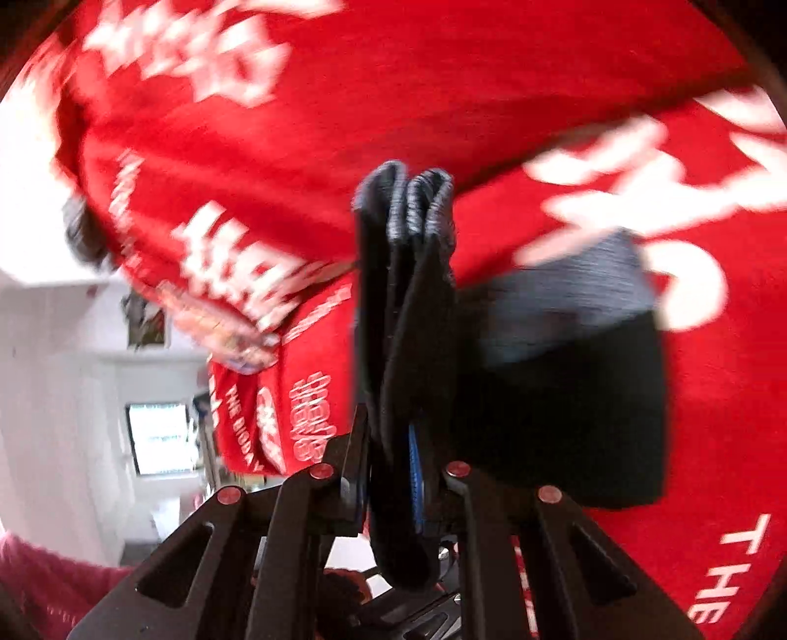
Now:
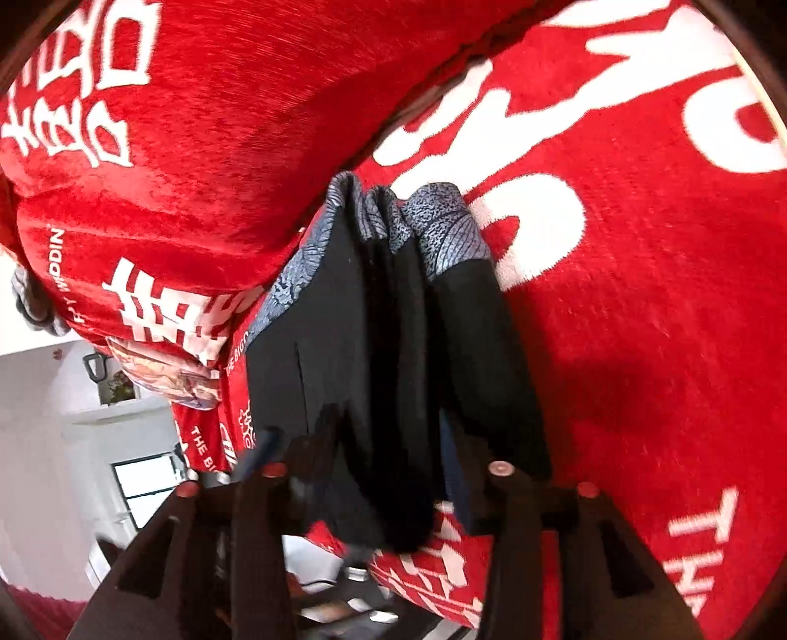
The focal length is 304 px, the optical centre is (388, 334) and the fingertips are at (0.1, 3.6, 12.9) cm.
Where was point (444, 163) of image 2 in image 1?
[614, 204]
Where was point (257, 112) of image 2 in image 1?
[452, 94]
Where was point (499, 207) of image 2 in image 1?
[661, 261]
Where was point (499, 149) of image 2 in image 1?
[664, 211]
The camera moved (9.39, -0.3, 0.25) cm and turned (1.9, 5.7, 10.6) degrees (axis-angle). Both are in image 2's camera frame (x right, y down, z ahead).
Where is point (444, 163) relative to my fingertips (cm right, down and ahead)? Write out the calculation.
In image 1: (614, 204)
Lens distortion: too large to triangulate
Depth ≈ 18.3 cm
Right of the camera ≈ 3.9 cm
Down from the camera ≈ -11.7 cm
From the fingertips = (right, down, depth) − fingertips = (3.9, -11.7, 18.3) − (0.1, 3.6, 12.9) = (3.8, -15.3, 5.4) cm
Between the fingers? no
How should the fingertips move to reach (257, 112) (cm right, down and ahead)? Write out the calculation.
In image 1: (452, 94)
Lens distortion: too large to triangulate
Depth ≈ 16.2 cm
Right of the camera ≈ -9.6 cm
Down from the camera ≈ -16.2 cm
From the fingertips = (right, down, depth) − fingertips = (-9.6, -16.2, 16.2) − (0.1, 3.6, 12.9) = (-9.7, -19.8, 3.3) cm
Between the fingers? no
